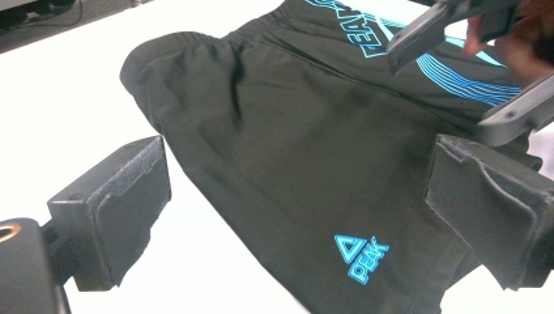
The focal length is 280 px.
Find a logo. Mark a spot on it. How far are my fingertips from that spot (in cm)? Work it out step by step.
Where the fingertips would meet: pixel (302, 162), depth: about 11.2 cm
Logo: pixel (362, 253), depth: about 18.3 cm
Forward = object depth - fingertip depth = 18.3 - 11.2 = 7.1 cm
Right of the fingertips: about 4.6 cm
Down from the fingertips: about 6.0 cm
Distance = sqrt(forward^2 + right^2 + down^2) = sqrt(7.1^2 + 4.6^2 + 6.0^2) = 10.4 cm
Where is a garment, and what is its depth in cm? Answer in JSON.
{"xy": [298, 131], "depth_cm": 25.3}
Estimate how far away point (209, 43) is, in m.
0.294
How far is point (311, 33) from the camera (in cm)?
36.7
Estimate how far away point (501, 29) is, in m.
0.182
